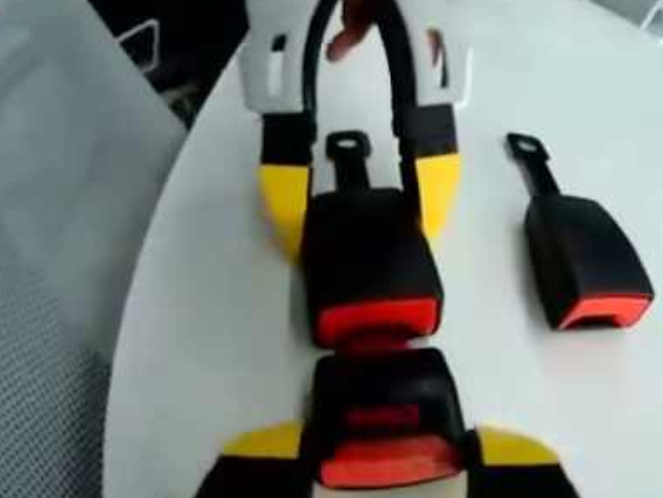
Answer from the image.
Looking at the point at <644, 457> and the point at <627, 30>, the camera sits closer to the point at <644, 457>.
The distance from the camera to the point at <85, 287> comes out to 17 centimetres.
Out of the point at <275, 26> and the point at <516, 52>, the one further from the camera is the point at <516, 52>.
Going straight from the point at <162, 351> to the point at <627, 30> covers 129 centimetres.
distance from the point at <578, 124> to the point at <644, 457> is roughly 28 centimetres
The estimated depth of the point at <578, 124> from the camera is 26 centimetres.
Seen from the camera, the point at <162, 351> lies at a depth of 15 centimetres.
